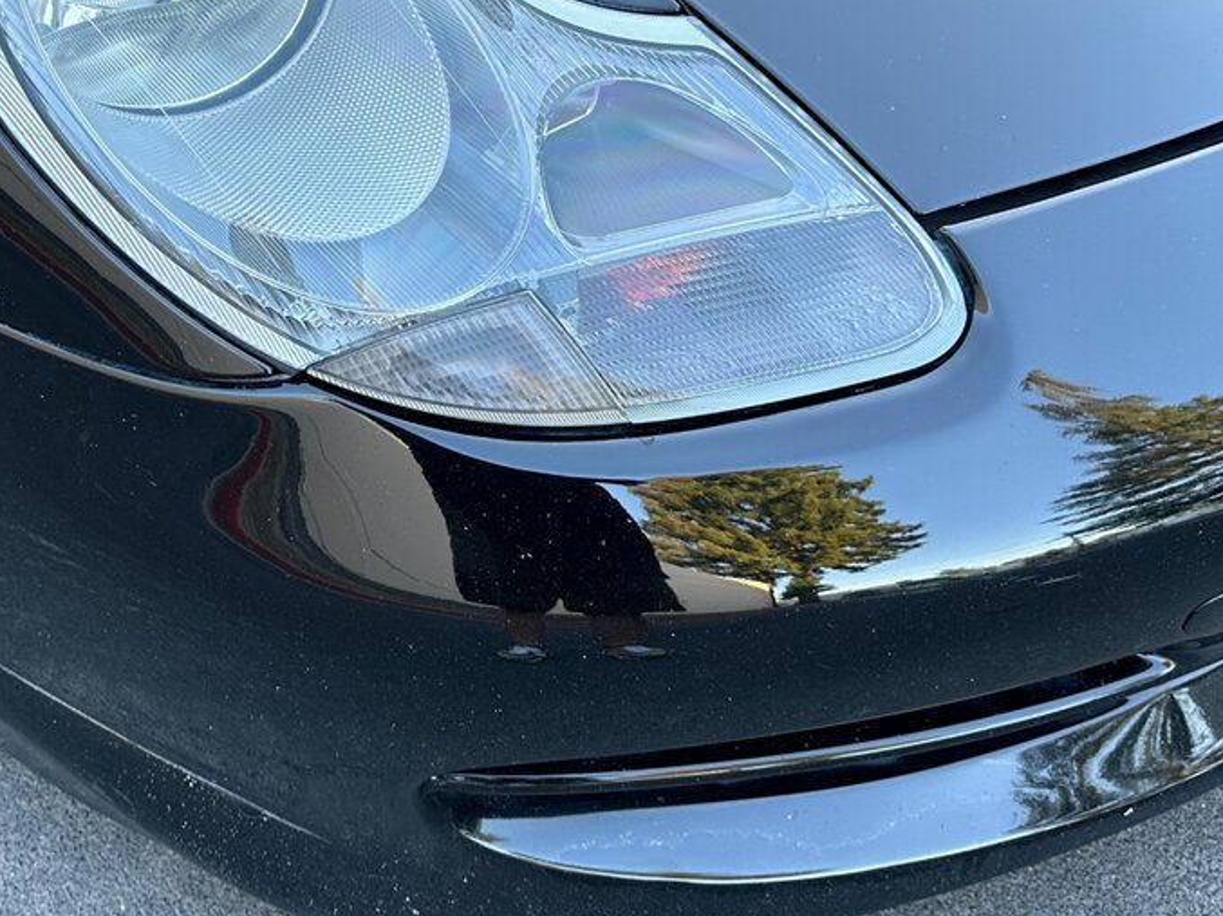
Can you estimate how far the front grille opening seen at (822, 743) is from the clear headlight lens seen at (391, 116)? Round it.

About 0.4 metres

